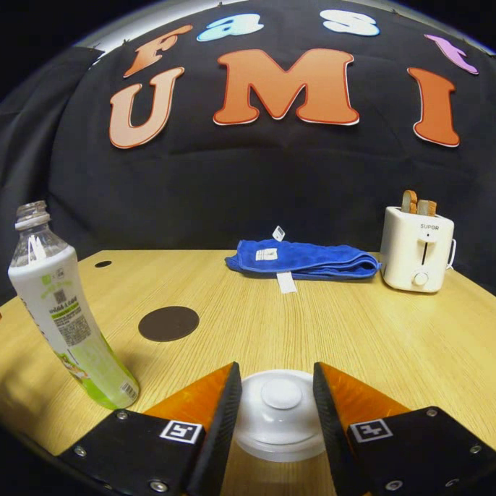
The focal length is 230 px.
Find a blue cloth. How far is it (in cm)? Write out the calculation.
Pixel: (315, 262)
Edges: (235, 254), (379, 267)
Span in the image = sqrt((379 - 235)^2 + (267 - 254)^2) = 145 px
True span: about 34.8 cm
Distance = focal length * true span / span in the image = 230 * 34.8 / 145 = 55.2 cm
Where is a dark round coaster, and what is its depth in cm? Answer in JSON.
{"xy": [170, 322], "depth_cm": 31.2}
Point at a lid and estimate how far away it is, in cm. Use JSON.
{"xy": [276, 434], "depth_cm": 10.4}
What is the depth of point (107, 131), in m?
0.48
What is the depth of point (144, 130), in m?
0.51
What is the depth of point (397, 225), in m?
0.42
